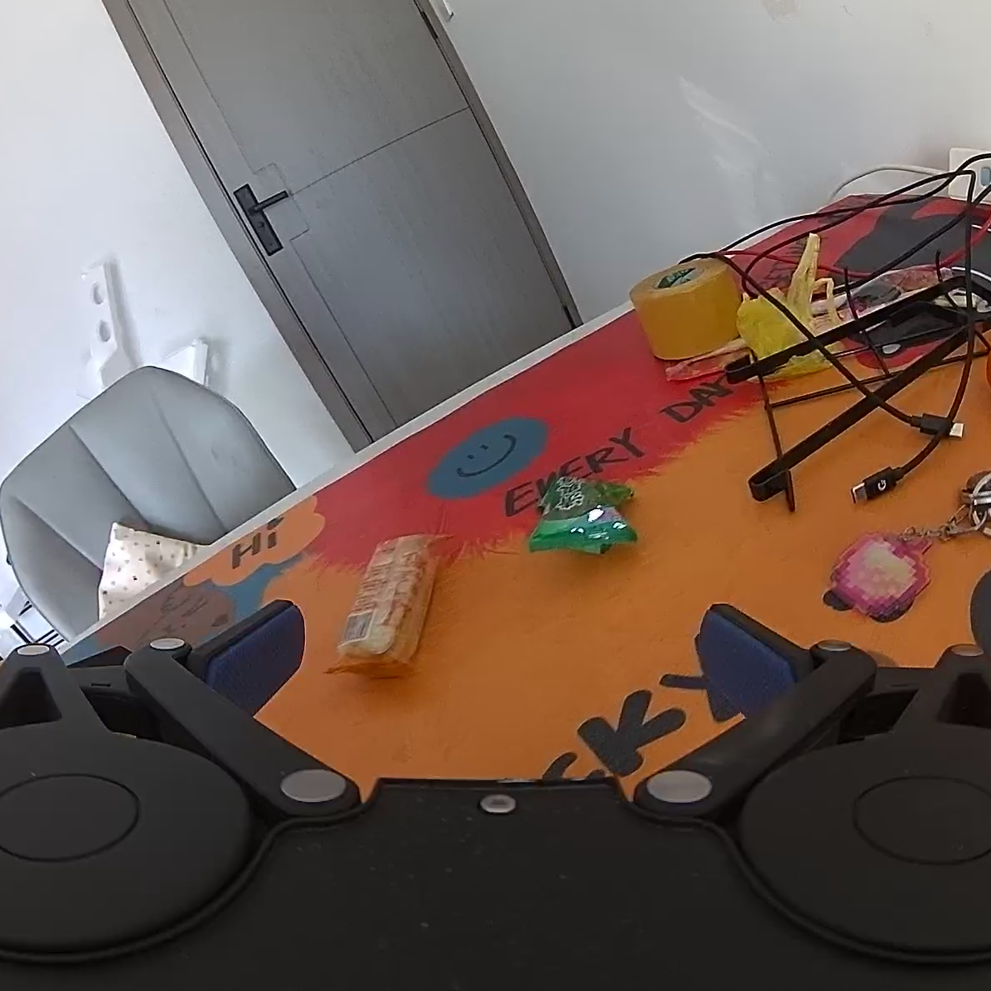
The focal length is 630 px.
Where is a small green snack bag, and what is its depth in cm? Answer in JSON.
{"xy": [578, 518], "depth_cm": 28.7}
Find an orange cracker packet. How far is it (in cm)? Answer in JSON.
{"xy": [390, 603], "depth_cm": 30.4}
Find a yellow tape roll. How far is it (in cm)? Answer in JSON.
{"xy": [683, 316], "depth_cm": 40.8}
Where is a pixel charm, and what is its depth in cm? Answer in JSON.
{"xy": [883, 576], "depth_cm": 20.8}
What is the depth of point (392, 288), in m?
1.813
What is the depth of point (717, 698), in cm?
20.7
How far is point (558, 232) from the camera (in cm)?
170.7
